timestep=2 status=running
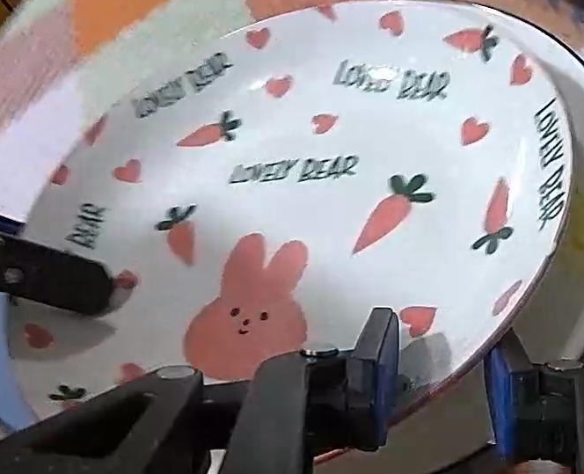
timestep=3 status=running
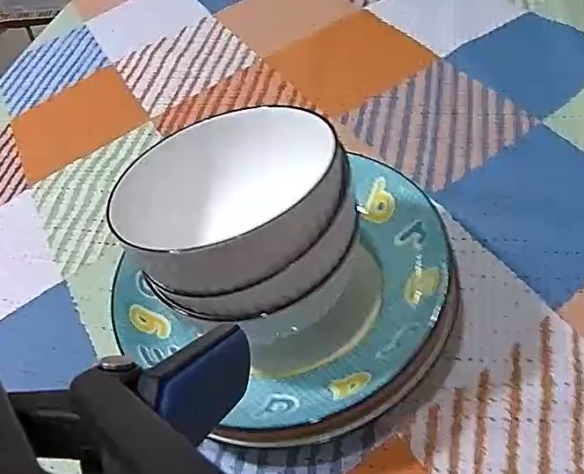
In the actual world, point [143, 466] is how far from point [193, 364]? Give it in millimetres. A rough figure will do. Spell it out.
Forty-four millimetres.
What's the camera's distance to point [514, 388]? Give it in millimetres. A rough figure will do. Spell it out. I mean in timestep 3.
Three hundred thirty-nine millimetres.
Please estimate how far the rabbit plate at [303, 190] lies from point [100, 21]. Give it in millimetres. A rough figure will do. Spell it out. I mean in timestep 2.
Two hundred ninety-nine millimetres.
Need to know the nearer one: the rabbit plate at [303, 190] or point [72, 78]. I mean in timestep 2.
The rabbit plate at [303, 190].
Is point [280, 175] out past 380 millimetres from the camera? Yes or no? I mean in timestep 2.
No.
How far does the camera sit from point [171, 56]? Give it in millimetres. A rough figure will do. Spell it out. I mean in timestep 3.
Six hundred thirty-one millimetres.
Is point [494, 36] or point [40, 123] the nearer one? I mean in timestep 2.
Point [494, 36].
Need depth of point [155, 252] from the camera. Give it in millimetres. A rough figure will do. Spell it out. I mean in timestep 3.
Two hundred seventy-seven millimetres.
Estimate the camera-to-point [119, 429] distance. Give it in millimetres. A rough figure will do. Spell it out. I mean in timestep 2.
Eighty-eight millimetres.
